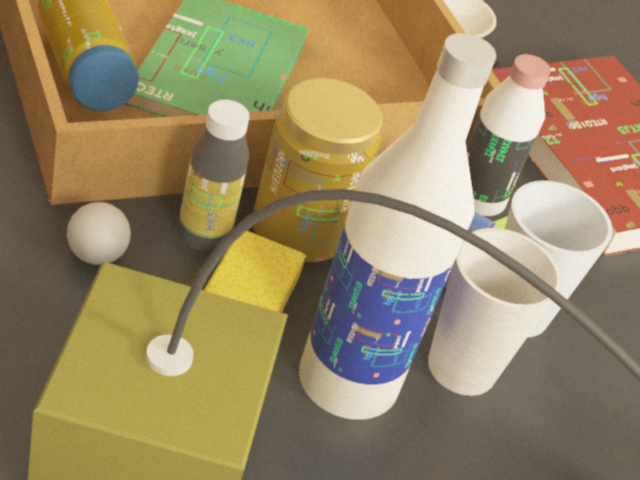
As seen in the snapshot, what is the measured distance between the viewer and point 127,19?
3.726ft

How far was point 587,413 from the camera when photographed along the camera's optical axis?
2.989 feet

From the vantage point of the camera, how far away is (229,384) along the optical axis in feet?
2.37

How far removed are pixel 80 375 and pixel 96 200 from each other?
280 mm

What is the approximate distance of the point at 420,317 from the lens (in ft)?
2.60

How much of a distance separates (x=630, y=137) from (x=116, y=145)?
1.627 feet

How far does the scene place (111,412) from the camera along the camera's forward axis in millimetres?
691

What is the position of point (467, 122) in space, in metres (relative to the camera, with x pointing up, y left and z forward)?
(0.069, -0.087, 0.703)

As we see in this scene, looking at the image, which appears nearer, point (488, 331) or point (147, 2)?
point (488, 331)

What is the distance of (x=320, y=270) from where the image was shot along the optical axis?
95.8 centimetres

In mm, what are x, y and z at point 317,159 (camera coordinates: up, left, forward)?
(59, 2, 880)

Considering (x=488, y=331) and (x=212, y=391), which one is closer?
(x=212, y=391)

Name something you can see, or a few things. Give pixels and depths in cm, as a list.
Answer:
- bottle (397, 247): 73.9 cm
- book (217, 60): 109.4 cm

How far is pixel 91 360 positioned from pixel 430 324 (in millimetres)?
319

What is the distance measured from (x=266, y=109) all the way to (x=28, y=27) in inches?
8.49

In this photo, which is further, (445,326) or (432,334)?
(432,334)

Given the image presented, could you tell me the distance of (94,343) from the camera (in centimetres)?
72.4

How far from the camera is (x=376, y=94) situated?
1136mm
